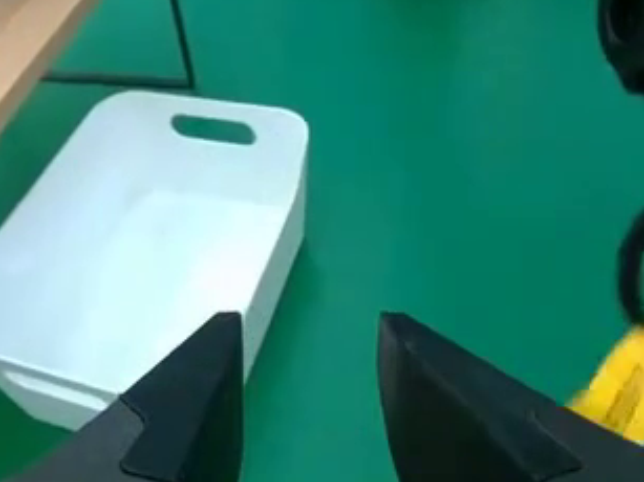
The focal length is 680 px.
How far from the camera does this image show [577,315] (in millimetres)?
402

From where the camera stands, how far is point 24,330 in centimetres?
36.4

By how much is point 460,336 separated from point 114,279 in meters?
0.22

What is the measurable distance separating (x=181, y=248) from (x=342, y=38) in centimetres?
26.5

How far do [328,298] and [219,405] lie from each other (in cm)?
34.7

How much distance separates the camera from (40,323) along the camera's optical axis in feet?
1.26

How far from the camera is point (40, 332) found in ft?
1.25

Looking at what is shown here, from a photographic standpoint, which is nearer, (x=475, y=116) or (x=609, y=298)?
(x=609, y=298)

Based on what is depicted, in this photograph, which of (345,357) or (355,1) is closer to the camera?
(345,357)

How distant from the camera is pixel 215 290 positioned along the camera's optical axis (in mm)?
422

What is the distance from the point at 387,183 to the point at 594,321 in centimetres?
16.1

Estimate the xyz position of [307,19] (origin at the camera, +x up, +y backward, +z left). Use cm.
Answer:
(20.5, -62.5, 1.5)

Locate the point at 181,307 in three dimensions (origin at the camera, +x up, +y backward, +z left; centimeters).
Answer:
(-4.1, -41.6, 8.8)

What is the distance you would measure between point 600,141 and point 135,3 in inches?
17.98

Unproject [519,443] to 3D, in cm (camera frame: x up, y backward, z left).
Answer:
(-1.9, -6.8, -1.9)

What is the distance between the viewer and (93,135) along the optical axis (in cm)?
40.8

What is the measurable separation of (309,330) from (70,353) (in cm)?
14.3

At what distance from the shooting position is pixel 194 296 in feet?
1.38

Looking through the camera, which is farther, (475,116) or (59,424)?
(475,116)

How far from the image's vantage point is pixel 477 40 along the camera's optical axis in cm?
58.4

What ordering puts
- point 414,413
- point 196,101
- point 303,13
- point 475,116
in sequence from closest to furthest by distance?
point 414,413 → point 196,101 → point 475,116 → point 303,13

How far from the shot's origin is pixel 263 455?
35.7cm

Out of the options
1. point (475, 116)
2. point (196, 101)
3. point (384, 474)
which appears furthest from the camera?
point (475, 116)
